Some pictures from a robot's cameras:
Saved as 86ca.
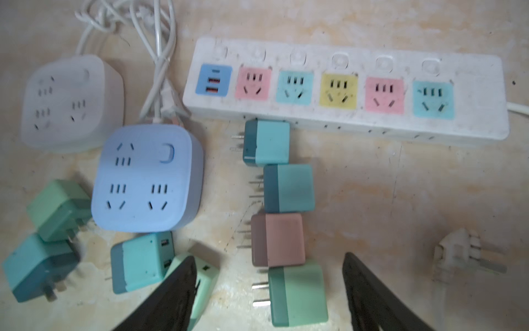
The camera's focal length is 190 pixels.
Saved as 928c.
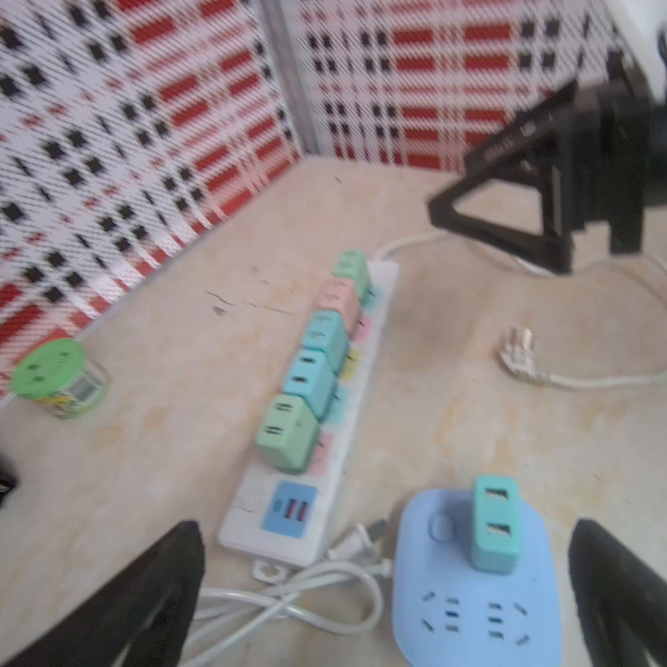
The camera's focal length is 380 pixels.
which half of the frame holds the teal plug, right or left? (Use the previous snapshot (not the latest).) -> Left
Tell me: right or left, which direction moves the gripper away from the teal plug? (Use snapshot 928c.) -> Left
